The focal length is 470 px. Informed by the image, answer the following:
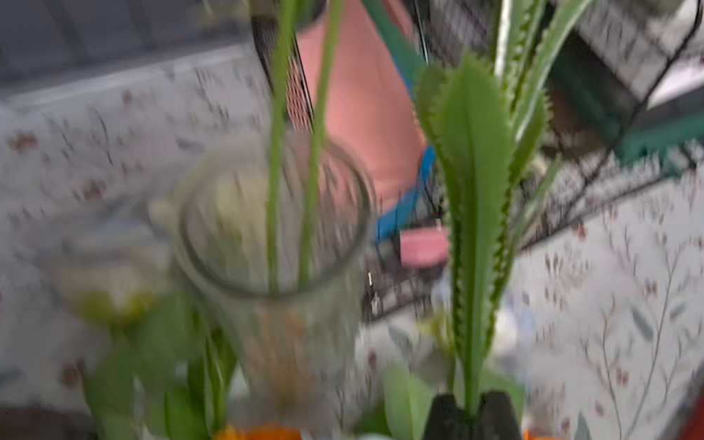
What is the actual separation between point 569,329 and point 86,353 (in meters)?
0.349

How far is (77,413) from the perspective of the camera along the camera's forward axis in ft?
1.048

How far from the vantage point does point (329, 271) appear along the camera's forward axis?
19.5 centimetres

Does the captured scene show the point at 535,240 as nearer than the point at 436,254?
No

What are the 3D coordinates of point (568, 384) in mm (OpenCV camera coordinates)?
(170, 120, 357)

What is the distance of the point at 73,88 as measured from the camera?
483 mm

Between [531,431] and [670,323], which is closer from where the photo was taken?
[531,431]

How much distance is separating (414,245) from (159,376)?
0.595ft

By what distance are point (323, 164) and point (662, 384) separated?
33.1cm

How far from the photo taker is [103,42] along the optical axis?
0.500 m

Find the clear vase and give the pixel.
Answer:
[277, 254]

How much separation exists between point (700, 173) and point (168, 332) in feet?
1.701

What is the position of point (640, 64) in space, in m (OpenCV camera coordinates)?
(0.199, -0.099, 0.281)

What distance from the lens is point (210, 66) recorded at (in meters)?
0.499

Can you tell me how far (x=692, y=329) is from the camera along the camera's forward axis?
0.373 m

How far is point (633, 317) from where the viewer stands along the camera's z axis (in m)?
0.378

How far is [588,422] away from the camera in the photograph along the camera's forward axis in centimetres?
34.5

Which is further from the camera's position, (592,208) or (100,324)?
(592,208)
